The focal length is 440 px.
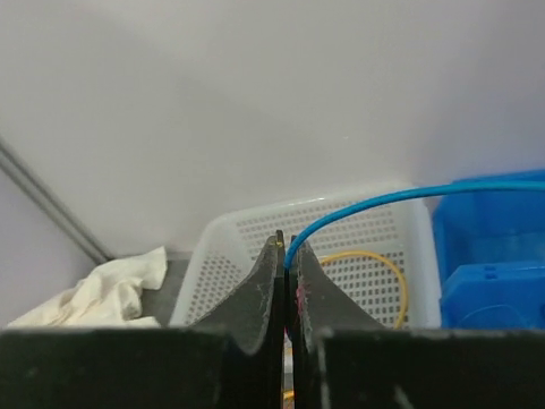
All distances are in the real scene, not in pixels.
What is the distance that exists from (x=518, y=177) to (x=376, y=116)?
0.198 metres

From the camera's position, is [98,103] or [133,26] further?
[98,103]

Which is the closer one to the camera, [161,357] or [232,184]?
[161,357]

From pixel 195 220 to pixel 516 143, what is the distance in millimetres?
539

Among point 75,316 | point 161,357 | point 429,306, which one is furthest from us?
point 75,316

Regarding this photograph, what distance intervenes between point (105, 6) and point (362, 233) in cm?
47.4

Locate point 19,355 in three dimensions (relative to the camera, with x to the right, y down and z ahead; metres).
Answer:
(-0.019, 0.011, 0.034)

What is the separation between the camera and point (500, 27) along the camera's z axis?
1.456ft

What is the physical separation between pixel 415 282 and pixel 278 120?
0.941 feet

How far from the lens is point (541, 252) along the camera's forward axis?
574 millimetres

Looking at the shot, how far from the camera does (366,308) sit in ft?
2.035

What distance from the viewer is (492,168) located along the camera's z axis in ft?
1.872

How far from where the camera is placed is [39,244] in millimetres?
872

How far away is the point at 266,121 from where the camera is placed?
2.018ft

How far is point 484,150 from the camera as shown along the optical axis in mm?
554

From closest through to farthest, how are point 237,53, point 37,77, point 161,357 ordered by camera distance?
1. point 161,357
2. point 237,53
3. point 37,77

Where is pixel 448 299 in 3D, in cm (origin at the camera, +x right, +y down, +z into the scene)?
(19.9, 10.8, 49.6)

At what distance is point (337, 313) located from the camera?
0.277 ft

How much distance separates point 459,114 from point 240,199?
1.214 feet

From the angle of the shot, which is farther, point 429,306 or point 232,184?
point 232,184

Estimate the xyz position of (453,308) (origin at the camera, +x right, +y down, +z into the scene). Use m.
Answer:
(0.210, 0.120, 0.504)

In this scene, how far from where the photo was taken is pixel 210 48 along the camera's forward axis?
555 millimetres

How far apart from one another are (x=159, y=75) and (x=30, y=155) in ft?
1.174
